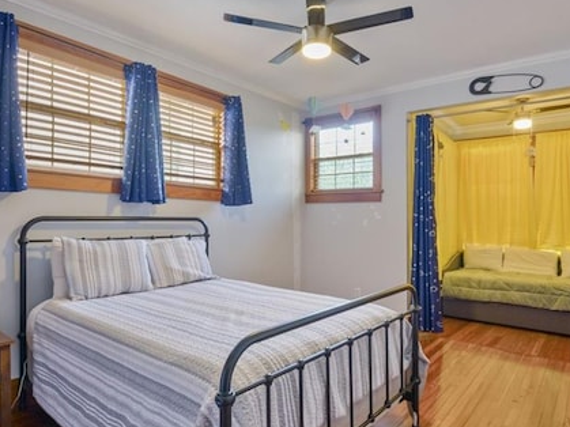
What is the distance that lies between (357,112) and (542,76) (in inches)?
70.9

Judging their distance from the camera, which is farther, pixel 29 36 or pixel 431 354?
pixel 431 354

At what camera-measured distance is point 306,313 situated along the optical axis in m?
2.08

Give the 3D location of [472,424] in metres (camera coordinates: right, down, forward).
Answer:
(1.10, 1.24, 2.24)

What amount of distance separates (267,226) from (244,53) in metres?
1.83

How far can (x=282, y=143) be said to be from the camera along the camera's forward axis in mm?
4698

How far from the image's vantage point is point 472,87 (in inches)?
149

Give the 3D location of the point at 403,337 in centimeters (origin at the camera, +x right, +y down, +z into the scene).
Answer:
(68, 71, 221)

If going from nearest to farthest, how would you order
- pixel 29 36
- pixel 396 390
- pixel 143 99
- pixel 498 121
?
pixel 396 390 < pixel 29 36 < pixel 143 99 < pixel 498 121

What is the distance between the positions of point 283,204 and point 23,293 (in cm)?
278

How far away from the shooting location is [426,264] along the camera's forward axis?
162 inches

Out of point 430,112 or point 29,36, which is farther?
point 430,112

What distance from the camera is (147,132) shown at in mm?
3161

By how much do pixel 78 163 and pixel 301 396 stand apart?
237 cm

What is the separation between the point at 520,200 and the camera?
5196 mm

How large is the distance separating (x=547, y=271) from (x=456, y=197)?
1490mm

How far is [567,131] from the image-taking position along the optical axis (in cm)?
489

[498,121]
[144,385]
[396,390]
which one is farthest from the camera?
[498,121]

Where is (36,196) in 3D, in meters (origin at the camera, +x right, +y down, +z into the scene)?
(-1.66, -0.11, 2.69)

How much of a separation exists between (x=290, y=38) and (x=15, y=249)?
246 centimetres

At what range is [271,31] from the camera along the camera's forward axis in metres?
3.04

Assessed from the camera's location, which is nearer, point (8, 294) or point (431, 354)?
point (8, 294)

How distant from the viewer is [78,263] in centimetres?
255
